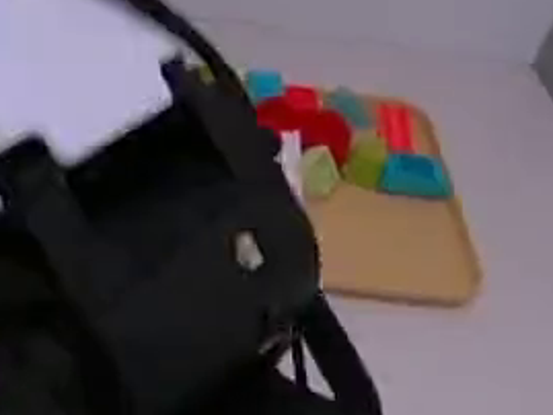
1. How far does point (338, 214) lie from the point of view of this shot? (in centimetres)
About 68.1 cm from the camera.
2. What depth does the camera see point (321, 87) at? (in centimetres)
I'd estimate 82.6 cm.
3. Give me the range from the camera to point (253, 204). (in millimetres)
Looks like 186 mm.
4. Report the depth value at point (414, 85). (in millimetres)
The camera is 871 mm from point (414, 85).
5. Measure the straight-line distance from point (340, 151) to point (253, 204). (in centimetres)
I'd say 53.1 cm.
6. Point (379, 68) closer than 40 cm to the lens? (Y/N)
N
